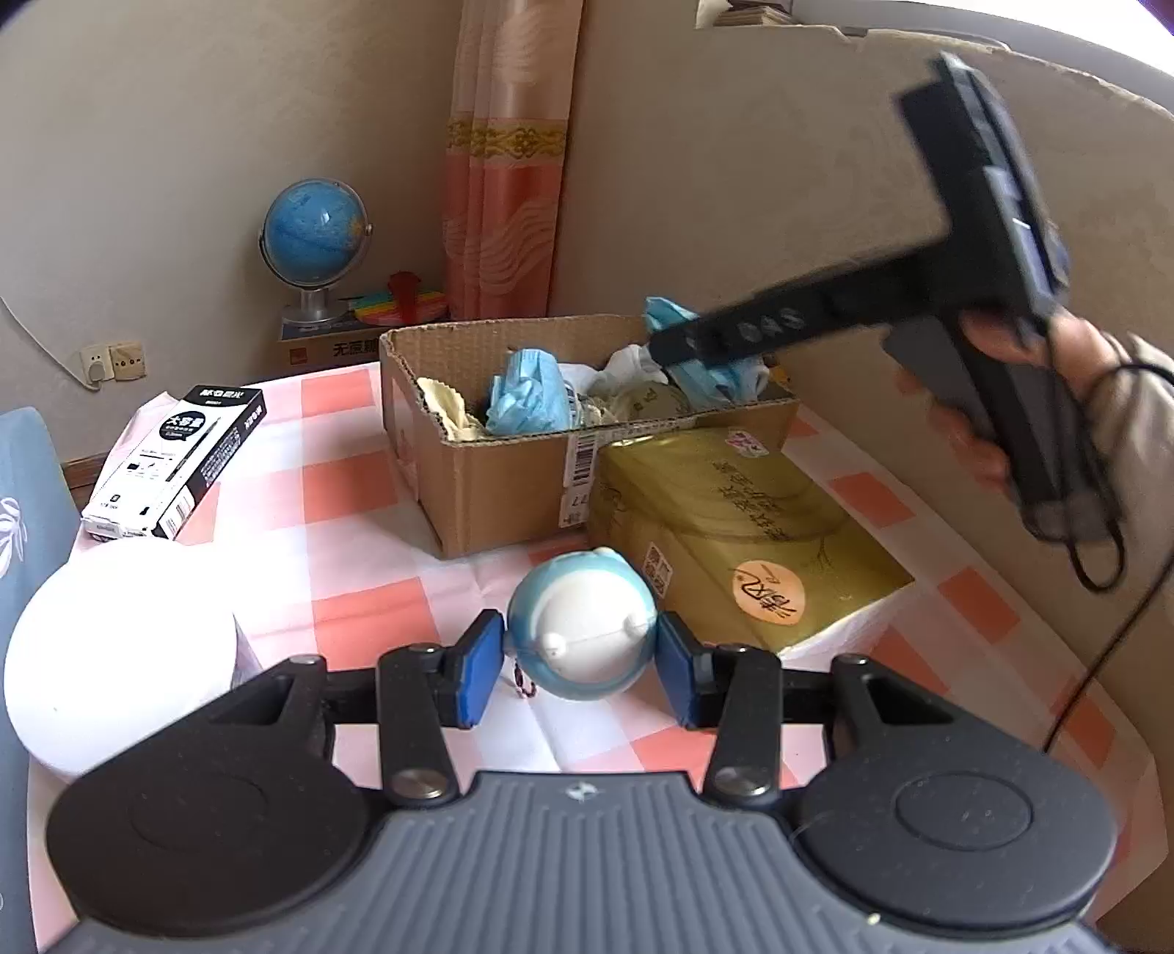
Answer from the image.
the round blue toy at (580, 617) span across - 3.6 cm
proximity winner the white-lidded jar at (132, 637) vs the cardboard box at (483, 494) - The white-lidded jar
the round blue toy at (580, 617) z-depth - 12.6 cm
